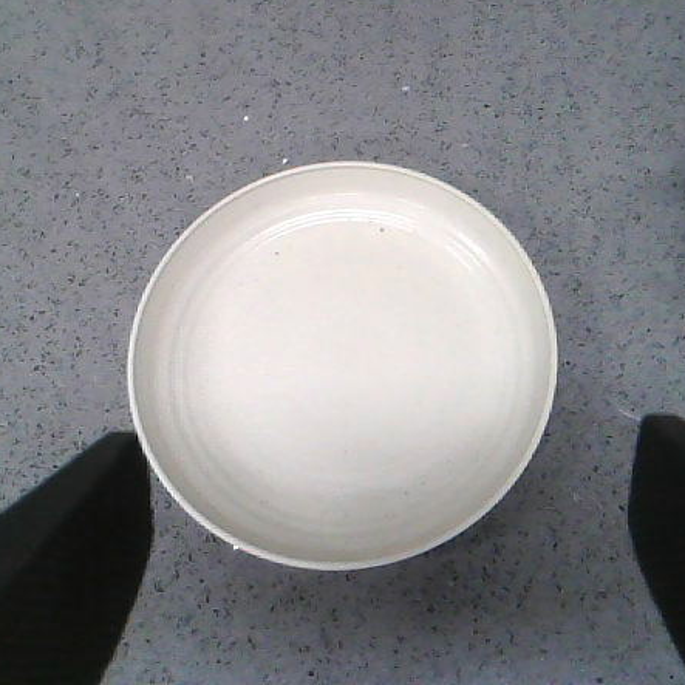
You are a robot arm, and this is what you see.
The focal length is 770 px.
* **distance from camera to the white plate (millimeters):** 368
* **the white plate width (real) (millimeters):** 193
